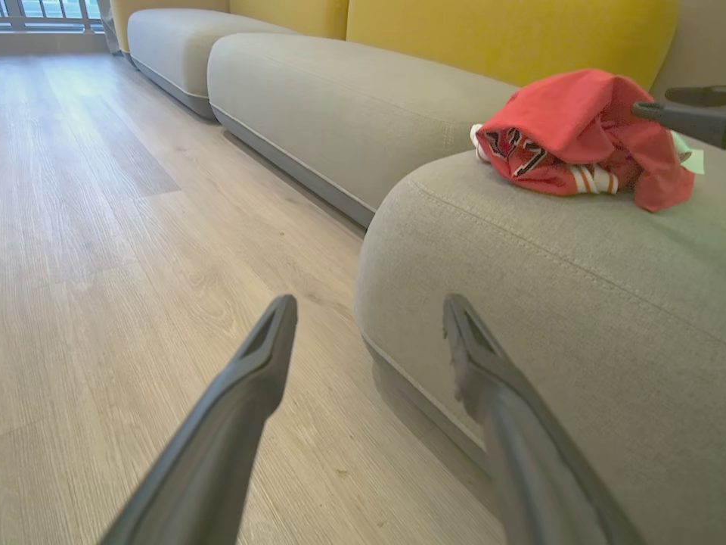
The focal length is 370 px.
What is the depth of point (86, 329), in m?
0.599
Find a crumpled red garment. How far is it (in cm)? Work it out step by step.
Pixel: (578, 129)
Opposite edges: (490, 118), (677, 149)
Size in the image = √((677 - 490)² + (149 - 118)²) = 190 px
Real size ≈ 15.9 cm
Distance from the camera = focal length · real size / size in the image = 370 · 15.9 / 190 = 31.0 cm
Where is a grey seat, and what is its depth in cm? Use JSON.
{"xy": [615, 303], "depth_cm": 27.4}
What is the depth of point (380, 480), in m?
0.464
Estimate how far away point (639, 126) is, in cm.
30.7
